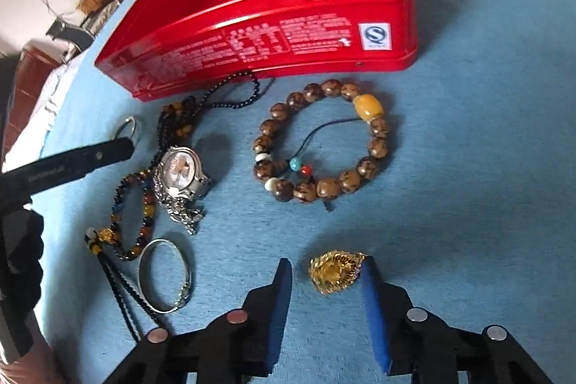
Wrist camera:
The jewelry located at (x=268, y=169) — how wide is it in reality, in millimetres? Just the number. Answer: 76
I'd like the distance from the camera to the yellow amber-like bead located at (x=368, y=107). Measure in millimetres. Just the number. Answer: 136
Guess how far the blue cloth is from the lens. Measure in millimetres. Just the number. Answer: 112
